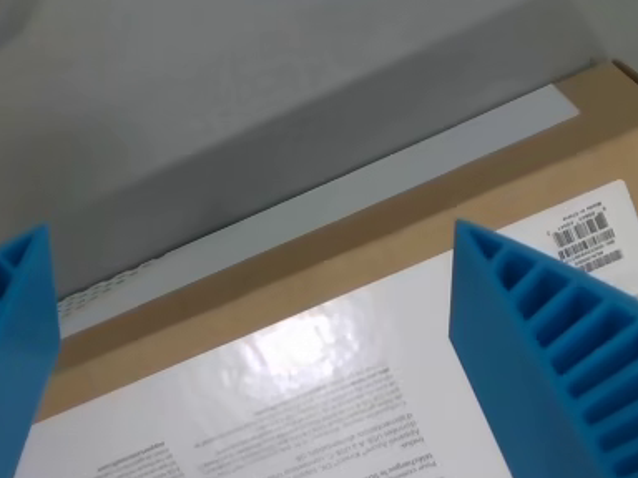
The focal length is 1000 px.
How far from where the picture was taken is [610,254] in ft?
1.046

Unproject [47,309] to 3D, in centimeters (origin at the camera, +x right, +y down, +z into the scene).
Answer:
(-4.0, 1.0, 14.6)

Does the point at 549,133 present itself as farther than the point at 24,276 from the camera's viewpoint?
Yes

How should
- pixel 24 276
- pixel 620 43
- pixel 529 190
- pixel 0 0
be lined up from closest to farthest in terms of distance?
pixel 24 276 < pixel 529 190 < pixel 0 0 < pixel 620 43

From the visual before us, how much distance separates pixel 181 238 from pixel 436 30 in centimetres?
11.9

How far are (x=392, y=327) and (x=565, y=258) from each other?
5.8 cm

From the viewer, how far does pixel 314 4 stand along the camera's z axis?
0.342m

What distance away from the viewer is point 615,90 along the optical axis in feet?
1.088

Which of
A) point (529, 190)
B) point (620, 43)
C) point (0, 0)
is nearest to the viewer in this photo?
point (529, 190)

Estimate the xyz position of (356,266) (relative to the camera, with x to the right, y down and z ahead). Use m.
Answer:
(0.012, 0.009, 0.318)

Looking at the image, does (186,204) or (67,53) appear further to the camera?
(186,204)

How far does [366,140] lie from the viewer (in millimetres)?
364

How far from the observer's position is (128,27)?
1.117ft

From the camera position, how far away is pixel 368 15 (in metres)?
0.345

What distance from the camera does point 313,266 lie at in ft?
1.042

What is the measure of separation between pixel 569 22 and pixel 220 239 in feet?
0.466

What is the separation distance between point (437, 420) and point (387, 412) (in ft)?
0.056

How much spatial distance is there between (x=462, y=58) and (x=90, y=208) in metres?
0.144

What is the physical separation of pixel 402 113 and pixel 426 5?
0.038m

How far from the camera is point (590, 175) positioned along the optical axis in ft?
1.014

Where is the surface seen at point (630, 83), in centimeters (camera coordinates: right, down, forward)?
(9.9, -5.0, 33.2)

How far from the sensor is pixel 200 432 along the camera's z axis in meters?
0.338

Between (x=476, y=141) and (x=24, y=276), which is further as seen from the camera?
(x=476, y=141)
